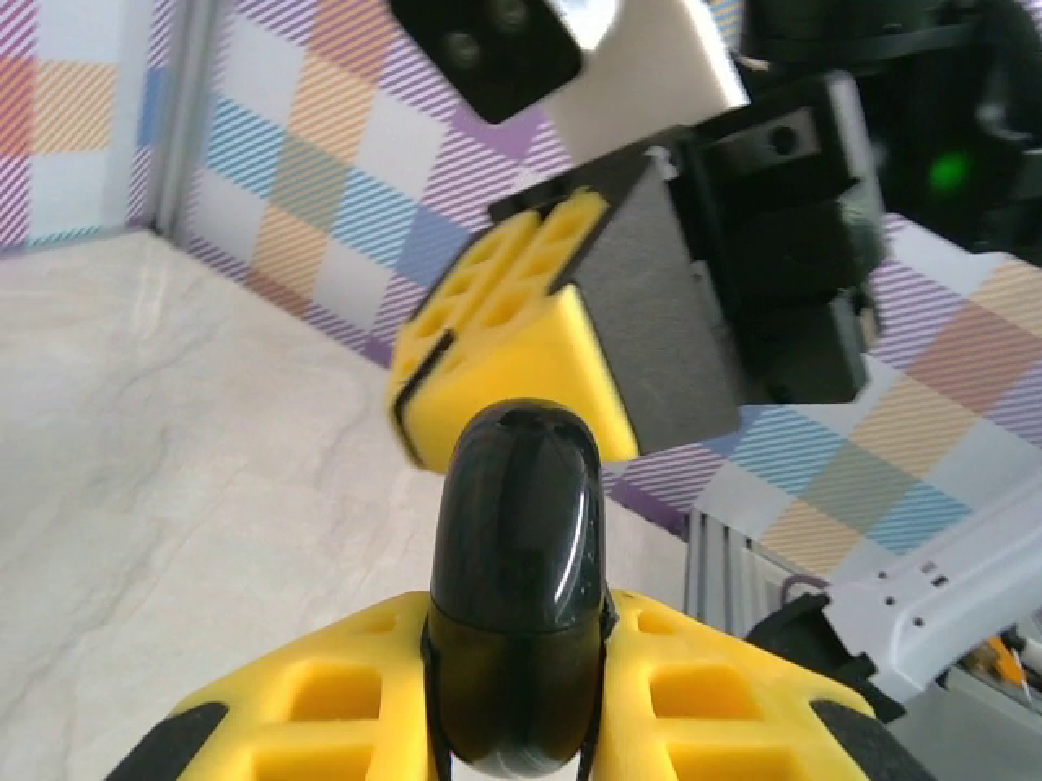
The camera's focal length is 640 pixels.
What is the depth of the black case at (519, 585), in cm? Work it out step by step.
Physical size ≈ 2.0 cm
Edge pixels: (433, 576), (609, 596)
Size in pixels = √((609 − 433)² + (596 − 576)²) = 177 px
Depth = focal length × physical size / size in pixels = 640 × 2.0 / 177 = 7.2 cm
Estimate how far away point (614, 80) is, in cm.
15.7
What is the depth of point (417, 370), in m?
0.124
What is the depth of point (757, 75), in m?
0.196
